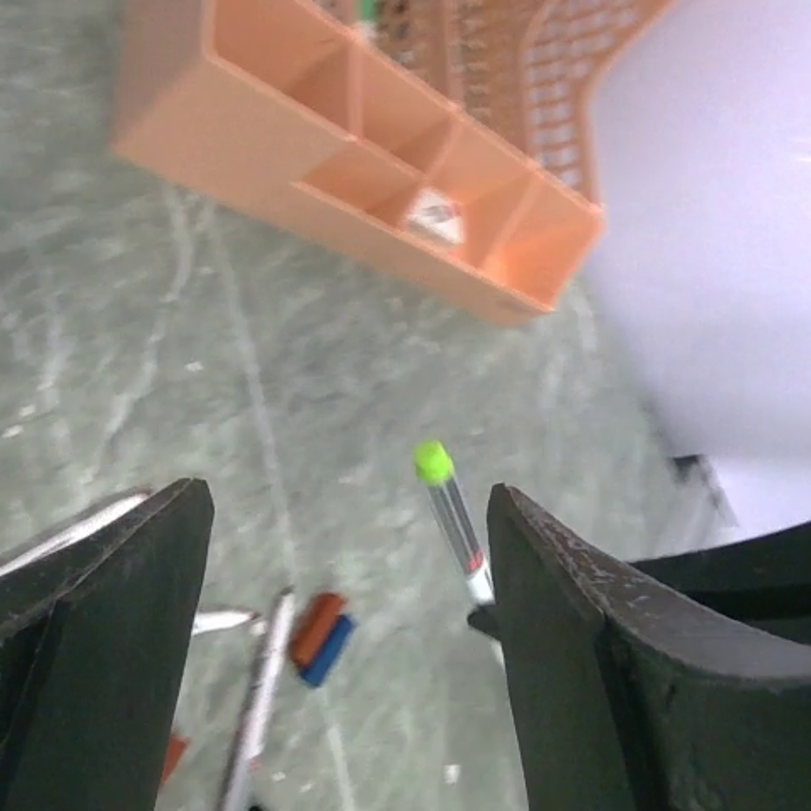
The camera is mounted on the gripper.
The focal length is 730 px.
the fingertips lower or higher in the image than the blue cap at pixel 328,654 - Higher
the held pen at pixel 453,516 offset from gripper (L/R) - Right by 1.1 inches
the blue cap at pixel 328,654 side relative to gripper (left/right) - Left
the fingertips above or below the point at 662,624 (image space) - Above
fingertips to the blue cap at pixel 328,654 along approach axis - 2.2 inches
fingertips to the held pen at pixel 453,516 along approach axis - 1.2 inches
